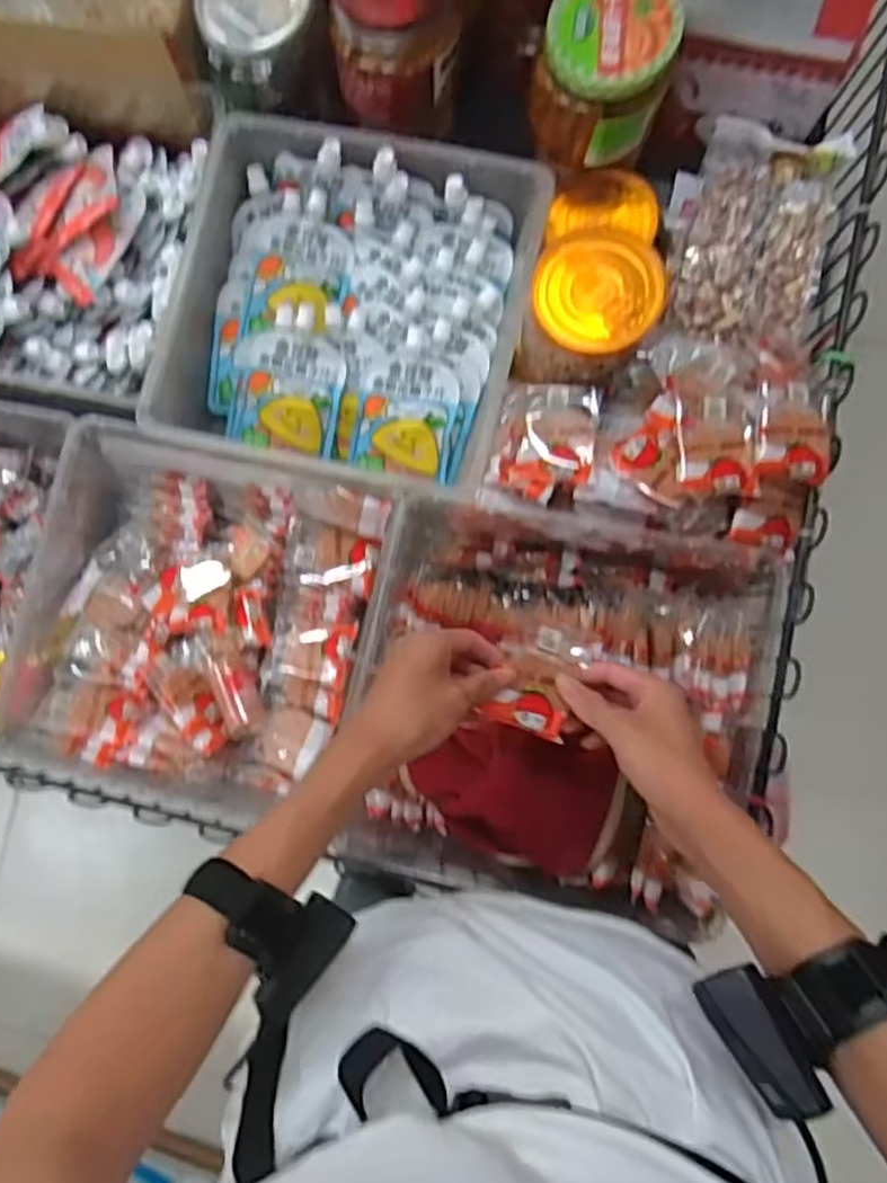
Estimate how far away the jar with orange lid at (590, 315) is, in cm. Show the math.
Endpoints: (591, 228), (591, 383)
Physical size ~ 12.5 cm
Size in pixels = 383 - 228 = 155 px
Focal length ~ 760 px
Distance = focal length * physical size / size in pixels = 760 * 12.5 / 155 = 61.3 cm
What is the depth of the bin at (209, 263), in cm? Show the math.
Endpoints: (179, 263), (520, 339)
Physical size ~ 31.8 cm
Size in pixels = sqrt((520 - 179)**2 + (339 - 263)**2) = 349 px
Distance = focal length * physical size / size in pixels = 760 * 31.8 / 349 = 69.2 cm
